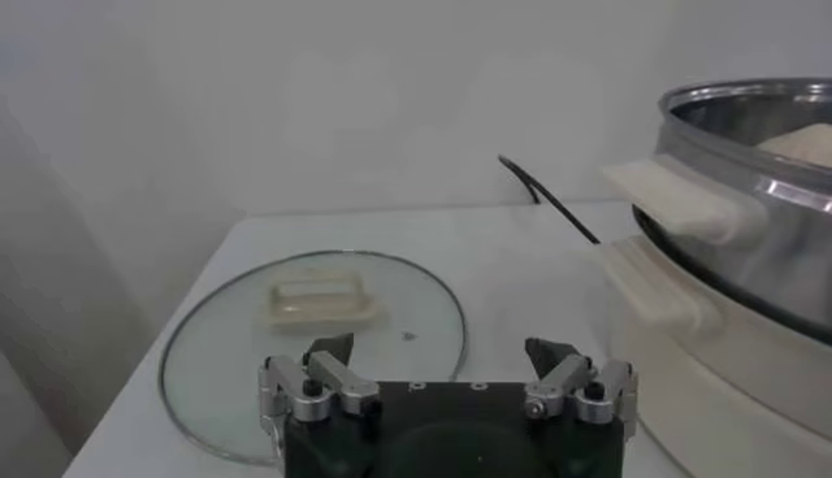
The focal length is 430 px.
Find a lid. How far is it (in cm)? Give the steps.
Pixel: (368, 294)
Edge pixels: (168, 410), (442, 283)
Size in pixels = sqrt((442 - 168)**2 + (410 - 283)**2) = 302 px
Real size ~ 28.2 cm
Depth = focal length * real size / size in pixels = 430 * 28.2 / 302 = 40.2 cm
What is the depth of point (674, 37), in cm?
54.8
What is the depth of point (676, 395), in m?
0.284
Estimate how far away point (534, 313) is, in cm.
44.6
